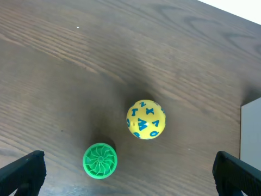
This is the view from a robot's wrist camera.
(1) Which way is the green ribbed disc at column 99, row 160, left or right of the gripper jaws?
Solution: left
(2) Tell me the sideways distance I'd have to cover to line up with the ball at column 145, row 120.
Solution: Roughly 2.8 centimeters right.
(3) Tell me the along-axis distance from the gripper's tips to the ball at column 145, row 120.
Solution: 15.2 centimeters or so.
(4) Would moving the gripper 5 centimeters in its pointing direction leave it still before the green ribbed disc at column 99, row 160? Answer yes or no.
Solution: yes
